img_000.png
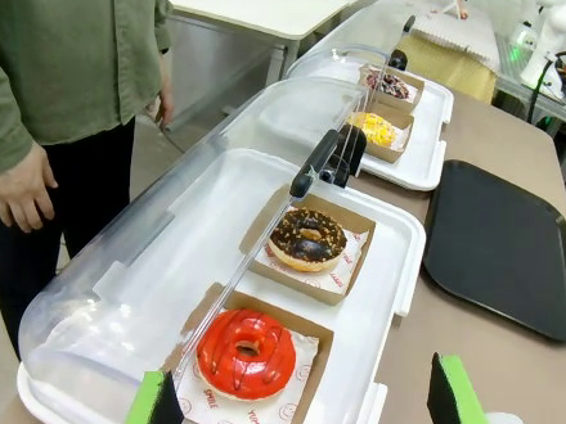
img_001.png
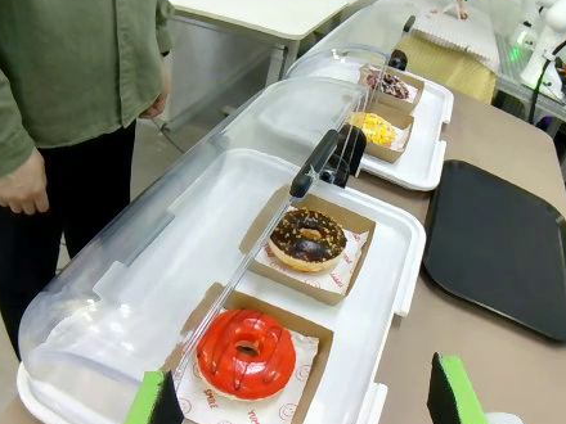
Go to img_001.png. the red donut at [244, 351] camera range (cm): 42
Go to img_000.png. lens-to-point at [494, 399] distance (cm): 45
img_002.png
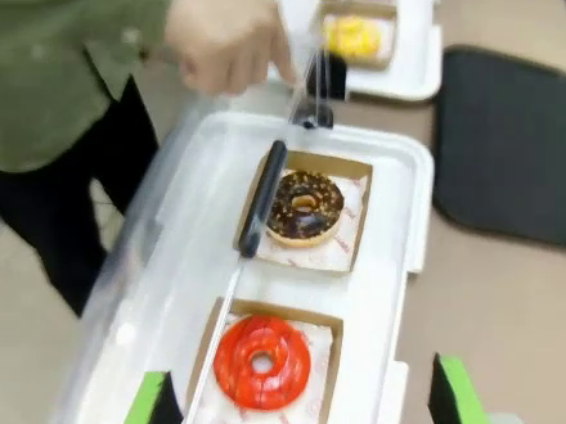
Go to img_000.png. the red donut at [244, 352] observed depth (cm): 42
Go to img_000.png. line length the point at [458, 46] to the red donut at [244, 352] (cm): 167
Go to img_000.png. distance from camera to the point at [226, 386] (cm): 39
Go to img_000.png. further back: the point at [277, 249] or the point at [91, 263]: point at [277, 249]
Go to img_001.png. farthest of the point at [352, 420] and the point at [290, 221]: point at [290, 221]
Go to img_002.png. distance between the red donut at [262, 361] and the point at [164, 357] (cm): 10
